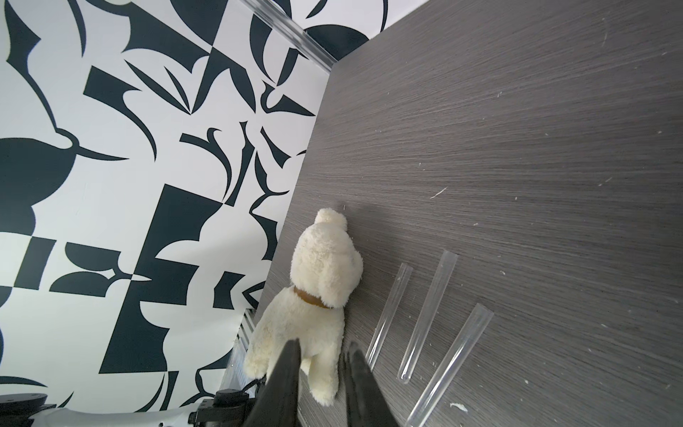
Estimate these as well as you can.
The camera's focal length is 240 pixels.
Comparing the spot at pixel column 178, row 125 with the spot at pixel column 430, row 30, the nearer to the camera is the spot at pixel column 430, row 30.
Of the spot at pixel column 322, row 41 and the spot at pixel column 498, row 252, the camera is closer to the spot at pixel column 498, row 252.
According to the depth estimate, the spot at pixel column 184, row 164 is 0.567 meters from the camera.
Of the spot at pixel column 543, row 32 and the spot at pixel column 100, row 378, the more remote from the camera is the spot at pixel column 100, row 378.
